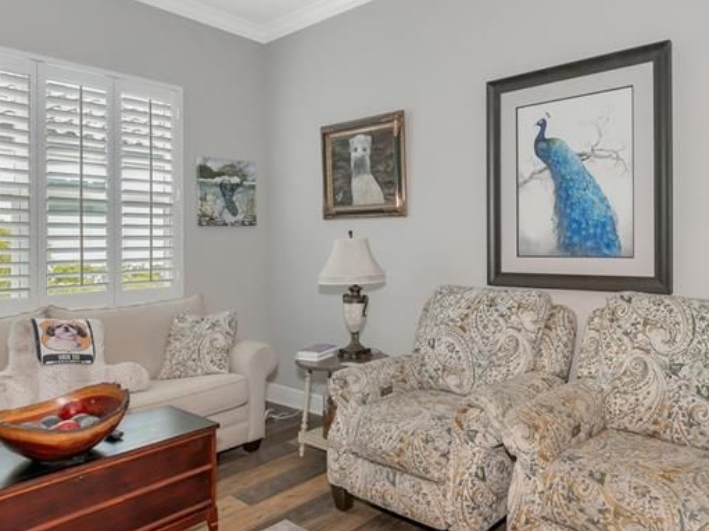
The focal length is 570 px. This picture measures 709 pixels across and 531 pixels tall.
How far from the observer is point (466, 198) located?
335cm

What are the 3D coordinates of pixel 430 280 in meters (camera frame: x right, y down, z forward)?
(0.49, 0.08, 3.57)

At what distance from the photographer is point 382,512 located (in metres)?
2.88

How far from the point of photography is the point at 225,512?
2.88 metres

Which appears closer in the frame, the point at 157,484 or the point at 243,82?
the point at 157,484

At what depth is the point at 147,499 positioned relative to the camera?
2406 mm

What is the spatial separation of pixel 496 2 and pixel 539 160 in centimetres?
97

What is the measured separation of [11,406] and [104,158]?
5.28 feet

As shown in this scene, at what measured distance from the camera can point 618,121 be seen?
267cm

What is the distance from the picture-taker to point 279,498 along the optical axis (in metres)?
3.01

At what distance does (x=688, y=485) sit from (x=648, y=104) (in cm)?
166

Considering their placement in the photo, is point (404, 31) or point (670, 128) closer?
point (670, 128)

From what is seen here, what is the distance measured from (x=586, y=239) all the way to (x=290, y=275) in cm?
235

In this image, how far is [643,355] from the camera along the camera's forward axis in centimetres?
236

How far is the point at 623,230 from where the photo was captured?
2.70 m

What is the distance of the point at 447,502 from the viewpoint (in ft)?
7.73

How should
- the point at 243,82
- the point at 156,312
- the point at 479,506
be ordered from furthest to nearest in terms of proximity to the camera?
the point at 243,82
the point at 156,312
the point at 479,506

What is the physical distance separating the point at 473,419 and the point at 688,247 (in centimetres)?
126

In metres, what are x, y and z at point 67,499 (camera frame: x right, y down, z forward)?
(-1.01, 0.81, 2.17)

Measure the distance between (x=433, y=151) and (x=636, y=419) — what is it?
189 cm

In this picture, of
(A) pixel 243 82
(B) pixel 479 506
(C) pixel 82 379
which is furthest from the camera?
(A) pixel 243 82

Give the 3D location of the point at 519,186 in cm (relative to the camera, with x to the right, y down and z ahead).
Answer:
(91, -44, 306)

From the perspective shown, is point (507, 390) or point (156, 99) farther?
point (156, 99)
